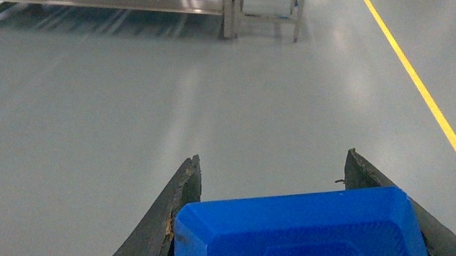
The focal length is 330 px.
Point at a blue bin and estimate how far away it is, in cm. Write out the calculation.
Location: (357, 236)
Edge pixels: (175, 235), (421, 235)
Span in pixels = 421 − 175 = 246 px
Real span ≈ 4.9 cm
Depth = focal length × real span ÷ span in pixels = 330 × 4.9 ÷ 246 = 6.6 cm
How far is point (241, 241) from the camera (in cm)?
6.1
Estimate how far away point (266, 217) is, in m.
0.063
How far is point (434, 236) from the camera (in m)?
0.064
